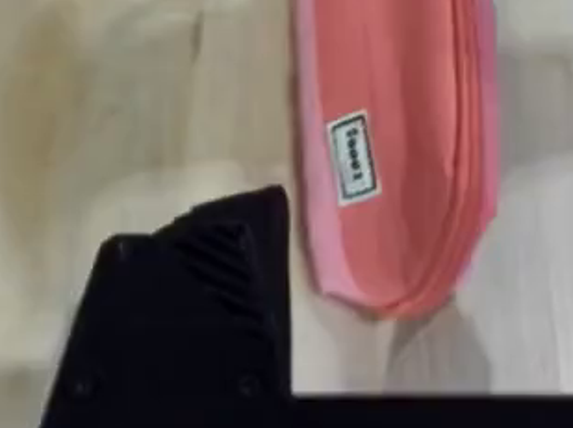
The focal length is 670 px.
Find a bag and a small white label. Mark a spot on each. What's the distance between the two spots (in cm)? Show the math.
Bag: at (397, 104), depth ≈ 28.0 cm
Small white label: at (349, 128), depth ≈ 29.7 cm
Difference across the image ≈ 2.1 cm
Depth difference = 29.7 - 28.0 = 1.7 cm
Total distance = √(difference across the image² + depth difference²) = √(2.1² + 1.7²) = 2.7 cm
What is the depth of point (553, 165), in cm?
35.9
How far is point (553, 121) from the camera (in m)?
0.370
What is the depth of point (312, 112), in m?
0.328
